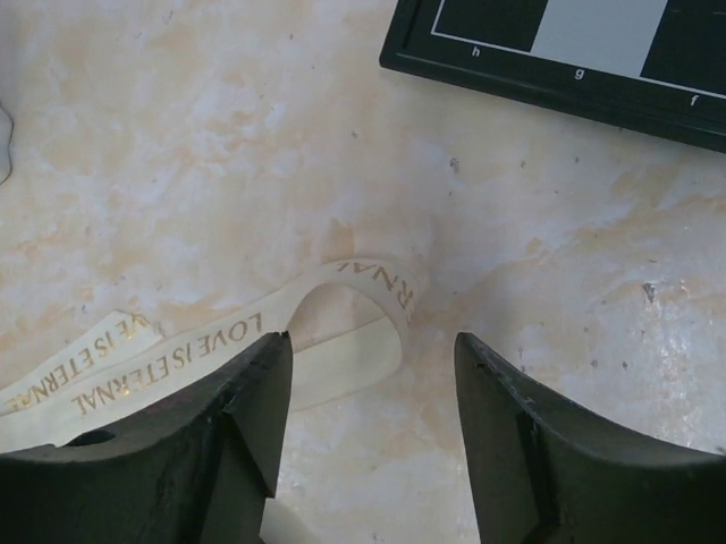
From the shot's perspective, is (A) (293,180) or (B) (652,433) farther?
(A) (293,180)

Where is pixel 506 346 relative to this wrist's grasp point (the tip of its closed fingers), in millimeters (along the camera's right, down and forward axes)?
(52, 7, 35)

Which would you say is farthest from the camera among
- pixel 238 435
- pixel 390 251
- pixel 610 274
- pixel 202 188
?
pixel 202 188

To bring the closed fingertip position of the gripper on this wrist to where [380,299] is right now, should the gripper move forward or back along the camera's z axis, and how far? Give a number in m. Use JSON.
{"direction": "forward", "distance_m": 0.043}

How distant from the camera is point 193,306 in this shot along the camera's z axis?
228mm

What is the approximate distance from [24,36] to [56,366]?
0.17 metres

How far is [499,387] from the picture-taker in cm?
9.7

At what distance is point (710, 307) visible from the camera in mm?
162

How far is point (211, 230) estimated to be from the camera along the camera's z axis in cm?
22.6

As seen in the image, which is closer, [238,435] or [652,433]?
[238,435]

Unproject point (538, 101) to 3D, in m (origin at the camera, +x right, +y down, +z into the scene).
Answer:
(0.060, -0.058, 0.164)

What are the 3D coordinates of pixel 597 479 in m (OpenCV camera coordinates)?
(0.025, 0.022, 0.051)

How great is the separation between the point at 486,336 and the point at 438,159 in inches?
2.82

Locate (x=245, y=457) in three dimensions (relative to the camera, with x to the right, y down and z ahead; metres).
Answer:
(-0.023, 0.037, 0.099)

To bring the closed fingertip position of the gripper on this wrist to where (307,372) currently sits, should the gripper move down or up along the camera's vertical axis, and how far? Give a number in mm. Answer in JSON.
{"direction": "down", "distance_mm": 21}

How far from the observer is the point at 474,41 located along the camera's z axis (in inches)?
6.69

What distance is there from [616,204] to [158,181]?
19.9 cm

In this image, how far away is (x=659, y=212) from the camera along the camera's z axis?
168 mm

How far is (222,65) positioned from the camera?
226mm

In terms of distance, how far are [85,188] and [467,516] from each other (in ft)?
0.77

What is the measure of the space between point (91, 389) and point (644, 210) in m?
0.26

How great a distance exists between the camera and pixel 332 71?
208 mm

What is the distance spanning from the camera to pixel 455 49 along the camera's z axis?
0.17m

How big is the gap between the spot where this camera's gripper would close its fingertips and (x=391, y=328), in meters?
0.05

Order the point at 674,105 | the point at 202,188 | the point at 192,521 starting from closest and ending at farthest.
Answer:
1. the point at 192,521
2. the point at 674,105
3. the point at 202,188

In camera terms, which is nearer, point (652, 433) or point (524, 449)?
point (524, 449)

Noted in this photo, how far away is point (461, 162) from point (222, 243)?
4.36 inches
